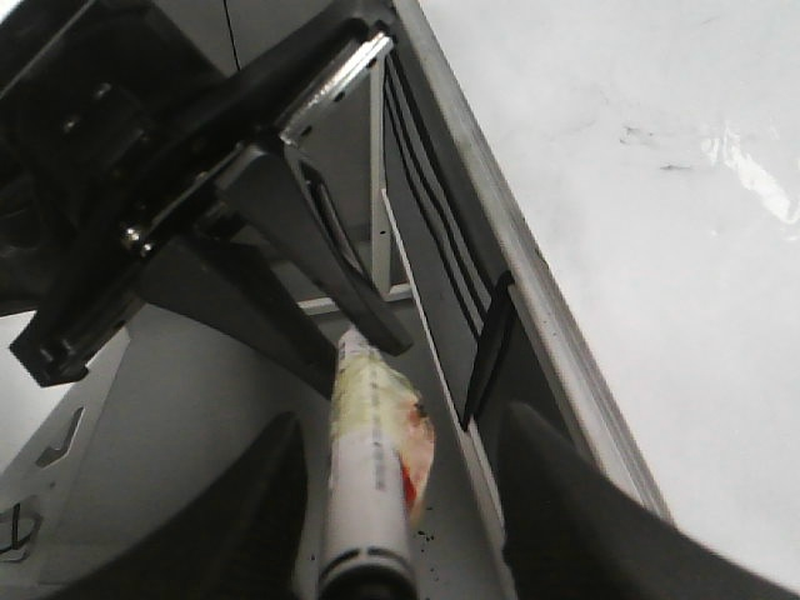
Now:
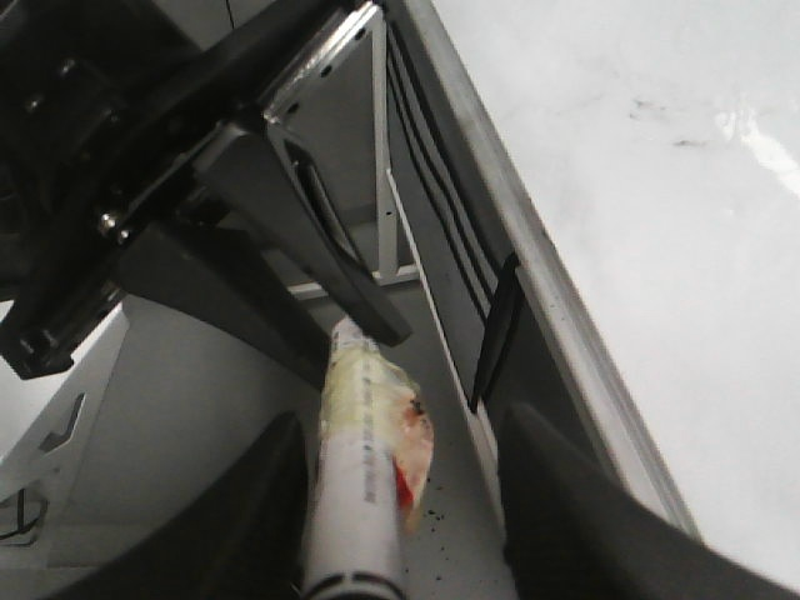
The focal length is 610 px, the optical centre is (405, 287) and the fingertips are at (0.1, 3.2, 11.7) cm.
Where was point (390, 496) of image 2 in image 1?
[397, 486]
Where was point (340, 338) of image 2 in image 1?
[348, 346]
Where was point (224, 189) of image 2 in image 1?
[243, 205]
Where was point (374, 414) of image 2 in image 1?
[381, 415]
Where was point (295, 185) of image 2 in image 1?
[309, 203]
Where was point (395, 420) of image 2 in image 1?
[401, 421]
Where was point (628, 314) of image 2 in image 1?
[616, 329]
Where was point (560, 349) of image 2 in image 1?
[551, 363]
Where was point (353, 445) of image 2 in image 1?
[363, 442]
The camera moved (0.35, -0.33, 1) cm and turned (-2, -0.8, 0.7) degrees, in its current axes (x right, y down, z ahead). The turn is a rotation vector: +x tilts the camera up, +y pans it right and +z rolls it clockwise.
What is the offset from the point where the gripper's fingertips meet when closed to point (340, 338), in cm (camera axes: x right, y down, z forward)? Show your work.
Match in image 1: (348, 346)
Lens distortion: small
Without the rotation = (348, 346) rotated by (2, 0.8, -0.7) degrees = (357, 325)
Disparity in x = 357 − 340 = 17 px
Pixels from centre = 357 − 405 = -48 px
Depth = (focal length × move right − pixels from centre × move ahead) / disparity = (610 × 0.35 − (-48) × 1) / 17 = (213.5 − (-48)) / 17 = 261.5 / 17 = 15.4 cm
Right of the camera = (x − centre x) × depth / focal length = (340 − 405) × 15.4 / 610 = -1.6 cm
Down from the camera = (y − centre y) × depth / focal length = (338 − 287) × 15.4 / 610 = 1.3 cm
From the fingertips = (right, down, depth) − fingertips = (-1.6, 1.3, 15.4) − (0.1, 3.2, 11.7) = (-1.7, -1.9, 3.7) cm
Between the fingers? no
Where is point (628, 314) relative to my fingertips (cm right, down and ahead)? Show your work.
Match in image 1: (616, 329)
Lens distortion: small
Without the rotation = (616, 329) rotated by (2, 0.8, -0.7) degrees = (626, 305)
Disparity in y = 305 − 314 = -9 px, too small to triangulate
Depth by eye ≈ 27.2 cm
Right of the camera = (x − centre x) × depth / focal length = (628 − 405) × 27.2 / 610 = 9.9 cm
Down from the camera = (y − centre y) × depth / focal length = (314 − 287) × 27.2 / 610 = 1.2 cm
From the fingertips = (right, down, depth) − fingertips = (9.9, 1.2, 27.2) − (0.1, 3.2, 11.7) = (9.8, -2.0, 15.5) cm
Between the fingers? no
